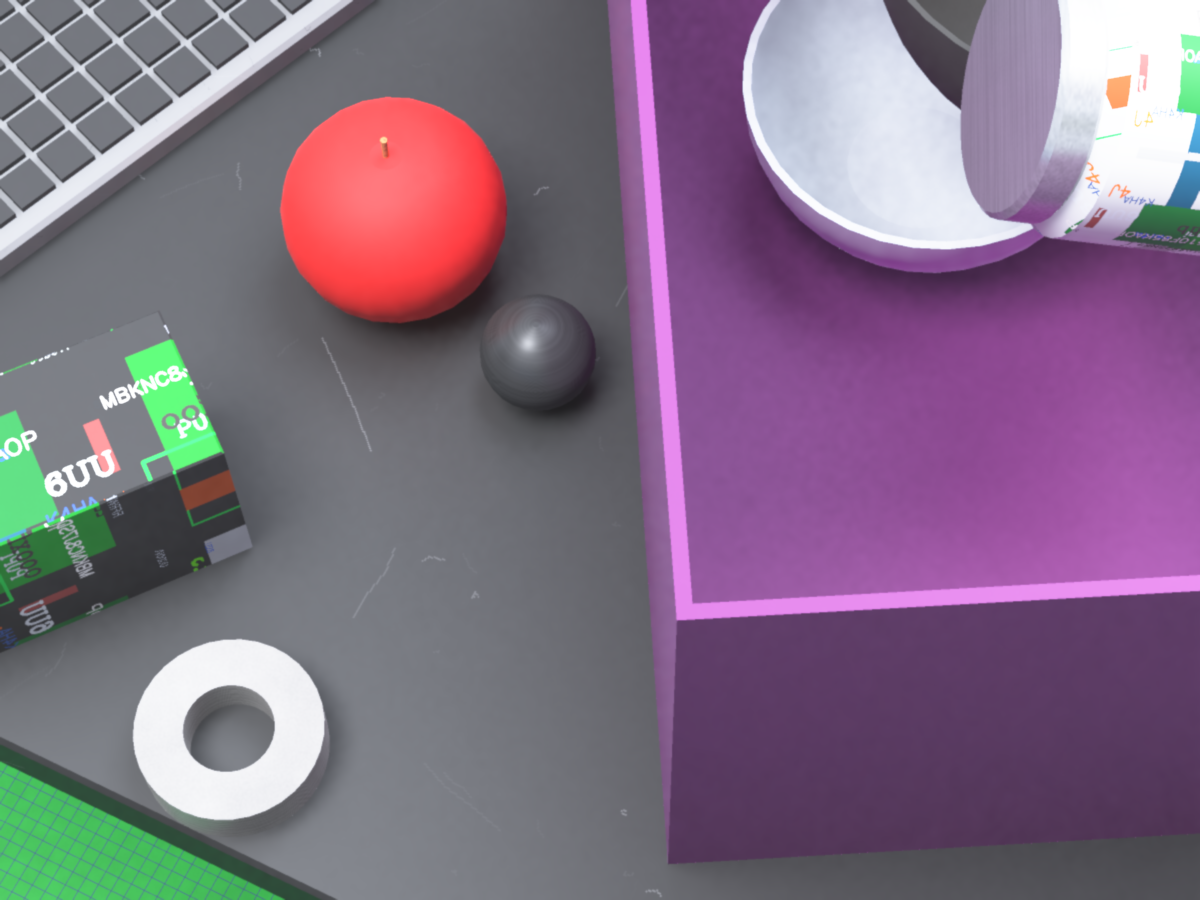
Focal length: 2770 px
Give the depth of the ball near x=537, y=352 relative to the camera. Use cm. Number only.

99.6

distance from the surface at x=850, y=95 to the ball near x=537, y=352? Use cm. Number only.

17.8

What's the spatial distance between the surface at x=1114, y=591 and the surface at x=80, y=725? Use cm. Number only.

39.6

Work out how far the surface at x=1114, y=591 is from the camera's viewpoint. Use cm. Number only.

75.9

